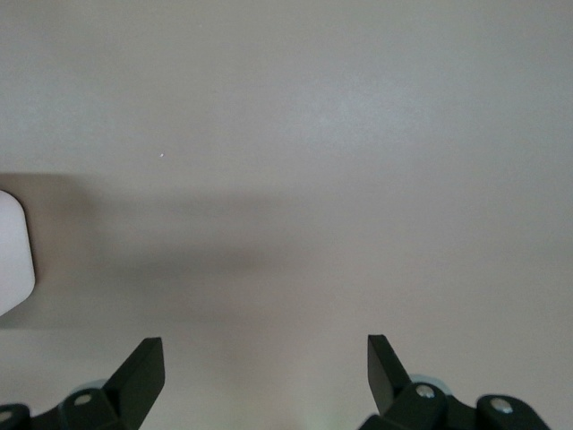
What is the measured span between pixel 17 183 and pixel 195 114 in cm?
32.0

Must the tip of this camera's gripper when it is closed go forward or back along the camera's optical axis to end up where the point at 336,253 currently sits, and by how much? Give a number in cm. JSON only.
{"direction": "forward", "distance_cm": 40.8}

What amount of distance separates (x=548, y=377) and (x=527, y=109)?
18.16 inches

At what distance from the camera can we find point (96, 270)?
0.590 metres

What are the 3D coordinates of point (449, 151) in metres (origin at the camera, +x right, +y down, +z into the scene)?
(0.251, -0.100, 0.536)

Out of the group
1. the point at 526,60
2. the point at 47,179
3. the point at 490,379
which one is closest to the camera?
the point at 526,60

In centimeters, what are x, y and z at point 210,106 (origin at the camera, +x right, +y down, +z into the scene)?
(-12.0, -17.0, 53.4)

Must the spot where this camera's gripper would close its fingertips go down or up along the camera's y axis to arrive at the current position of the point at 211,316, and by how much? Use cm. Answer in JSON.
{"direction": "down", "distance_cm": 11.4}

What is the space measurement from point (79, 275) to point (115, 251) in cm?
8.1

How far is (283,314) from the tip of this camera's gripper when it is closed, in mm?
445

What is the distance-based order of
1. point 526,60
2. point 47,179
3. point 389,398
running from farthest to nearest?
point 47,179 → point 526,60 → point 389,398

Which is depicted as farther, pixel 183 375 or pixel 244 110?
pixel 183 375

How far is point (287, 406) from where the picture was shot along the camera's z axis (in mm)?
629

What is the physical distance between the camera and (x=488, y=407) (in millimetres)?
95

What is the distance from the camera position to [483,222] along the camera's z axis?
555 mm

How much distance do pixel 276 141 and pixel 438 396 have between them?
475 millimetres

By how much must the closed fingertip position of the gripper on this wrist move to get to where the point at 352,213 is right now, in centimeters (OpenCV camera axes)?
(11.3, -6.4, 39.5)

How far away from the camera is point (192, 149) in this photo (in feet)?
1.795

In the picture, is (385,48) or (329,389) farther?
(329,389)

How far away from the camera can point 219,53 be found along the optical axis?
51.9 cm

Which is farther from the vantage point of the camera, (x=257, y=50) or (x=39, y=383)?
(x=39, y=383)

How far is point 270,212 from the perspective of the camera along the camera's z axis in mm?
562

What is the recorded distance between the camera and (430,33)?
0.505m

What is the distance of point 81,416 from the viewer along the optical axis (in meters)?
0.097

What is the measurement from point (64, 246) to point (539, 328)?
32.28 inches

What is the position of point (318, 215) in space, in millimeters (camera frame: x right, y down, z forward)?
(48, -2, 561)

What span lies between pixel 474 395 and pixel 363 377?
0.662ft
